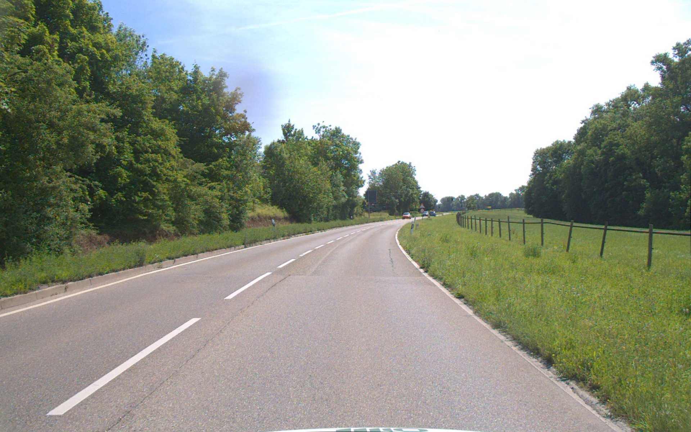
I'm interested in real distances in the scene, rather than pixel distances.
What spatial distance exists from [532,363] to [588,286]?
616 cm

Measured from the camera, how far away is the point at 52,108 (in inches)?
673

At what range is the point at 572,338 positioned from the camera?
20.2ft

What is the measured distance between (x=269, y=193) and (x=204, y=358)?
5066 cm

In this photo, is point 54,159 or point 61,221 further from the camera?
point 61,221

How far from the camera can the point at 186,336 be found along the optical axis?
704 cm

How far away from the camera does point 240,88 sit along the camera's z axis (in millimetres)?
42537

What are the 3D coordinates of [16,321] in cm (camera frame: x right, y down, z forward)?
(-462, 143, 803)

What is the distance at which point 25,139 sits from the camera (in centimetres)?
1621

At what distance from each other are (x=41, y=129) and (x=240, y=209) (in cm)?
2268

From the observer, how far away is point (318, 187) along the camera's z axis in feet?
209

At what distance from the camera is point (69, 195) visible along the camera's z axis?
1867 cm

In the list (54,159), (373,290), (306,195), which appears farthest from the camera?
(306,195)

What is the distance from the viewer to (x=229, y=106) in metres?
42.4

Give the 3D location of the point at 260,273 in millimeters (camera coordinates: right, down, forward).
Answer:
(-2269, 1435, 14461)

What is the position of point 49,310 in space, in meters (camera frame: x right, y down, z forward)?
(-4.69, 1.45, 9.02)

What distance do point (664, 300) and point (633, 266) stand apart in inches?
210

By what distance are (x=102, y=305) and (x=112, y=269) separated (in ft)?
14.4

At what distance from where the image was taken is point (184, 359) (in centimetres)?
591

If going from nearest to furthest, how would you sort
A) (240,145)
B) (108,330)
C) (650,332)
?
(650,332) < (108,330) < (240,145)

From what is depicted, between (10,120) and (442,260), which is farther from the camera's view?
(10,120)

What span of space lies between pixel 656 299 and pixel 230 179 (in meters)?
36.7

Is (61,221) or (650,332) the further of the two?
(61,221)
